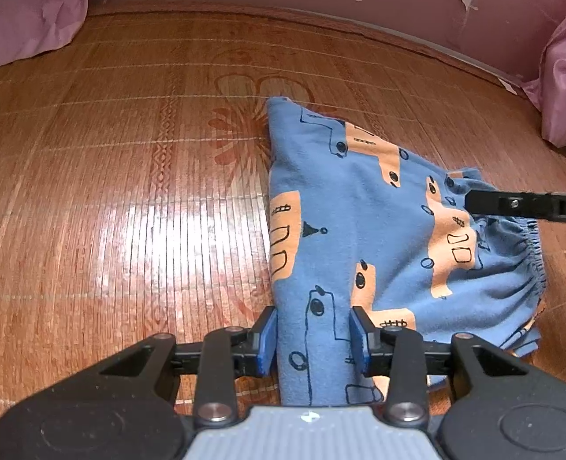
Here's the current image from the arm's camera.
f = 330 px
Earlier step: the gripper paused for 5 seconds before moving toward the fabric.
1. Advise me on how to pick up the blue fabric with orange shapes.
Pinch a fold of it gently and lift slowly so it doesn't snag or slip.
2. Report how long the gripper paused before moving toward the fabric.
The gripper paused for 5 seconds.
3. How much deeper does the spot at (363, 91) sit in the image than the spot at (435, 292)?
About 18.4 centimeters.
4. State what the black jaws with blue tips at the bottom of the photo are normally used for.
Gripping and picking things up
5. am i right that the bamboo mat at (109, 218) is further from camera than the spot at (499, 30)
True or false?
False.
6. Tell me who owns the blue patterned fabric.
I can't tell who owns the fabric from a photo.
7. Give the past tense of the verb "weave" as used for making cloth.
Wove
